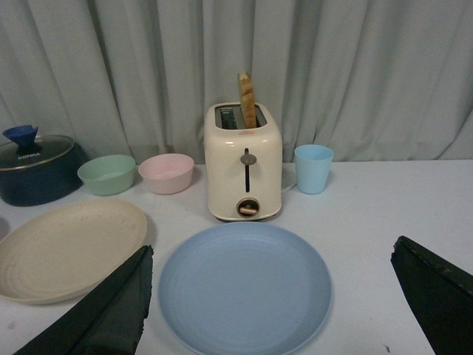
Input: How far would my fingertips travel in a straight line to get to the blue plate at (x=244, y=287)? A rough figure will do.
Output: approx 13 in
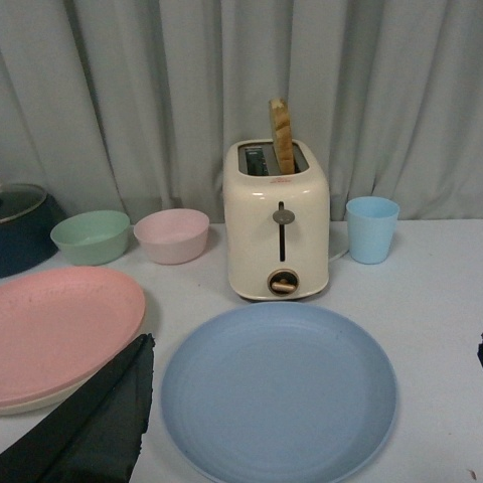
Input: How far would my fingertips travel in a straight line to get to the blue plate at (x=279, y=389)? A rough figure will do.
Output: approx 13 in
